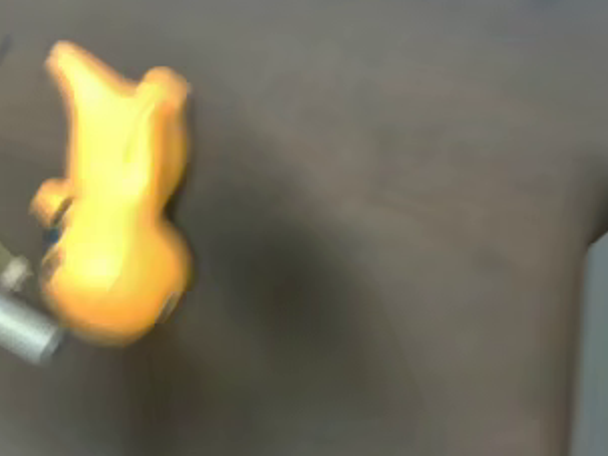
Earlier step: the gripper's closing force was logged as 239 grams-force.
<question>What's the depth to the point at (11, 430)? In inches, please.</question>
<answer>11.7</answer>
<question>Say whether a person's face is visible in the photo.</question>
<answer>No, there is no person's face in the photo.</answer>
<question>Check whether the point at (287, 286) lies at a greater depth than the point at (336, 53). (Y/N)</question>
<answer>N.</answer>
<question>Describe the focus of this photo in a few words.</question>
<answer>Blurry and out of focus</answer>
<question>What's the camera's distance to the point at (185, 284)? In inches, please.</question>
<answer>13.8</answer>
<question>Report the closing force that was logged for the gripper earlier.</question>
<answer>The logged closing force was 239 grams-force.</answer>
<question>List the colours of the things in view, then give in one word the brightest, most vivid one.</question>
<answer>Orange</answer>
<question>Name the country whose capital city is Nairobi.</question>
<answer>Nairobi is the capital of Kenya.</answer>
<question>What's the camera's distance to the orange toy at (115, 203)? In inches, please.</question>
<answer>11.7</answer>
